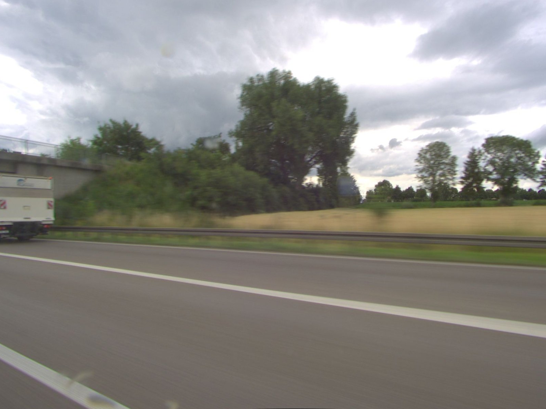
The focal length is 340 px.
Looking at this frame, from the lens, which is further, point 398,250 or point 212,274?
point 398,250

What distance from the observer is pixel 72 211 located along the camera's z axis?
1098 inches

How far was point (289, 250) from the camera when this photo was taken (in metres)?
12.5

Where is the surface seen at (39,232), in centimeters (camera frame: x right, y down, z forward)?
(-1225, 141, 1839)

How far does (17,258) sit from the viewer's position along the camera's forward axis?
11398 mm

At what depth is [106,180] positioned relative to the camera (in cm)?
3450

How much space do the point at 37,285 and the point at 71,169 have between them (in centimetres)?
3132

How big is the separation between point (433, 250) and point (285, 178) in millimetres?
51726

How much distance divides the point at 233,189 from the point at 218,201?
8.93ft

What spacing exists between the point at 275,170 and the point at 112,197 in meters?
34.5

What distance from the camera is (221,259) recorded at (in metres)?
10.6

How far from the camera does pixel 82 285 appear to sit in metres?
7.08

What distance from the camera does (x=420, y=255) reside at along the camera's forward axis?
10.4 m

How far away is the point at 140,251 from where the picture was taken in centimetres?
1322

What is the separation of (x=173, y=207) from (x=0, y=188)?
1516 centimetres

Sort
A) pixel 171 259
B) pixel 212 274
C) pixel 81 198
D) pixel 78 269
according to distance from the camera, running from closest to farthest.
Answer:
pixel 212 274 < pixel 78 269 < pixel 171 259 < pixel 81 198

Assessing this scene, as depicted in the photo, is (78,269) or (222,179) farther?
(222,179)

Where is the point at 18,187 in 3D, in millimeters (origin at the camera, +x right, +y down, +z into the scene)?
(-12669, -787, 17562)

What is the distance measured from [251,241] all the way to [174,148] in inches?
1180

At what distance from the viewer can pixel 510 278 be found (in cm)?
703

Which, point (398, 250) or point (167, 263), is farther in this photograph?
point (398, 250)

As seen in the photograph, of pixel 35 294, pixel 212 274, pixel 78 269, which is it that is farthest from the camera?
pixel 78 269

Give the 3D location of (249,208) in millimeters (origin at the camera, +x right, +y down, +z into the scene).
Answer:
(-2702, 445, 39845)
